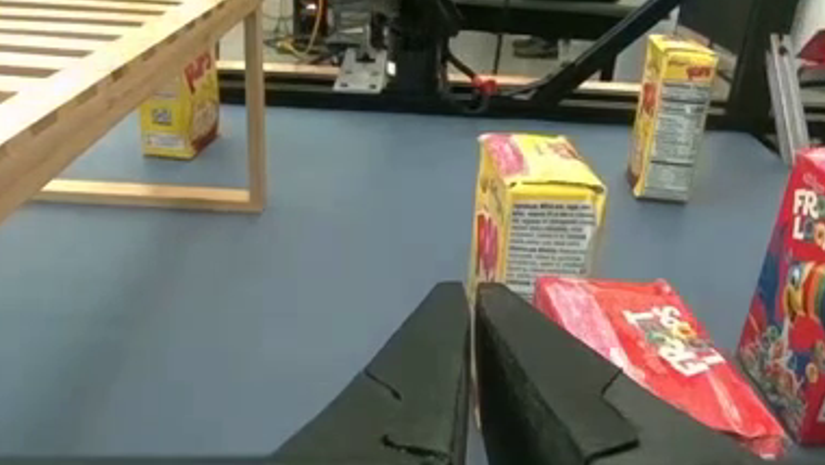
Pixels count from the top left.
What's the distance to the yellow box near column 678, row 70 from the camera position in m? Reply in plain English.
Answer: Estimated at 0.532 m.
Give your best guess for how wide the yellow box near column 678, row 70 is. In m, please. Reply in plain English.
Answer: Approximately 0.055 m.
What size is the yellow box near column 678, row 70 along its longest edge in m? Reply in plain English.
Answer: I'd put the yellow box near column 678, row 70 at 0.127 m.
